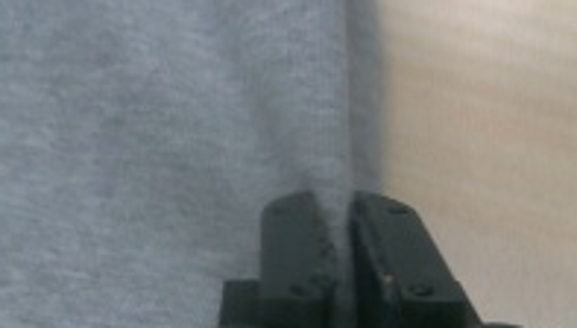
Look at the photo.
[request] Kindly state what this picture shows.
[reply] The picture shows a close view of black gripper fingers at the edge of grey fabric, beside a light, wood-like surface.
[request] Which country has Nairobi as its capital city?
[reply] Kenya
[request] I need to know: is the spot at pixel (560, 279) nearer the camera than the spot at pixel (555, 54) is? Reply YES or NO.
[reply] YES
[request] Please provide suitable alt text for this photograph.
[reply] A dark gripper is positioned at the edge of a grey fabric on a pale surface.
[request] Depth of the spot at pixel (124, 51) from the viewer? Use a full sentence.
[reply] The distance between the camera and the spot at pixel (124, 51) comes out to 160mm.
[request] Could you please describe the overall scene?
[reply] A piece of grey, slightly mottled fabric covers the left part of the view, and a pale, wood-like surface is visible on the right. Two black gripper fingers extend from the bottom of the frame near the edge of the fabric. The image is somewhat blurry.
